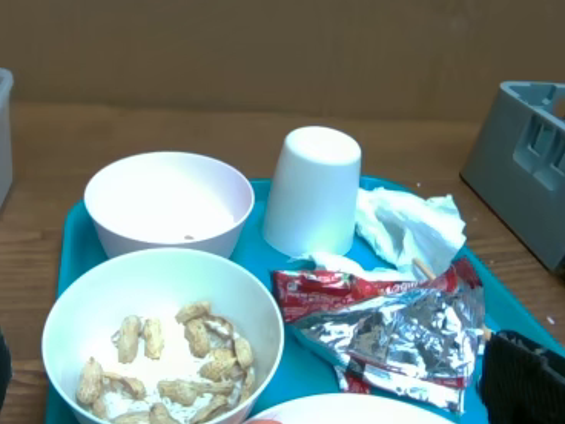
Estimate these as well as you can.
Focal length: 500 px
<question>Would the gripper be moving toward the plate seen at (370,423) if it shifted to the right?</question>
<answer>yep</answer>
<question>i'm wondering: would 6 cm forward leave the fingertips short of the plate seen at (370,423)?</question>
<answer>yep</answer>
